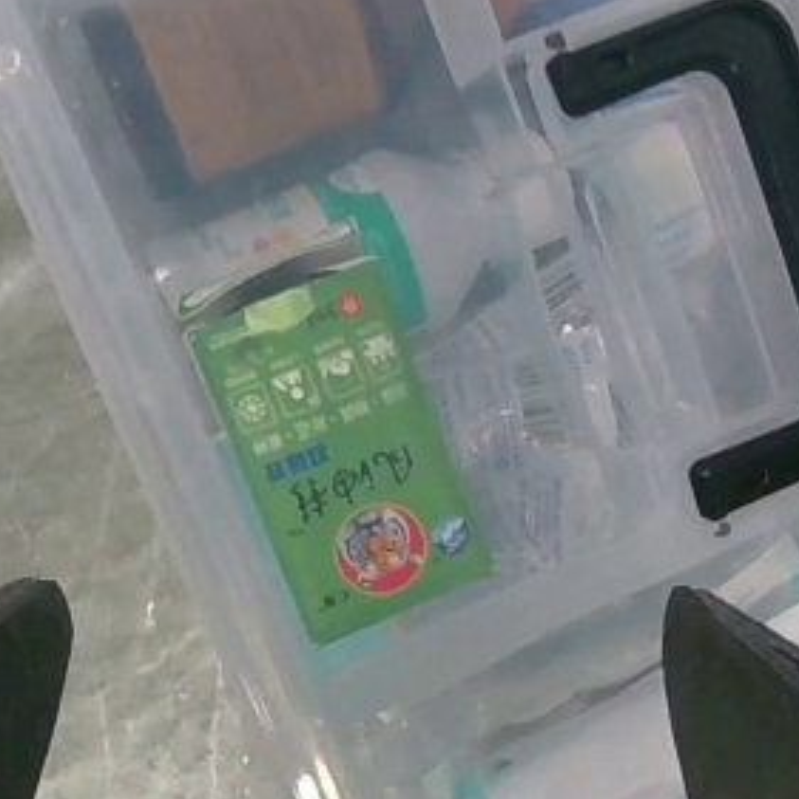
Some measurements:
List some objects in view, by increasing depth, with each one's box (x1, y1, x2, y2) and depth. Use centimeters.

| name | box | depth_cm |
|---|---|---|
| white plastic bottle | [148, 151, 566, 330] | 17.4 |
| green medicine box | [188, 259, 492, 645] | 18.0 |

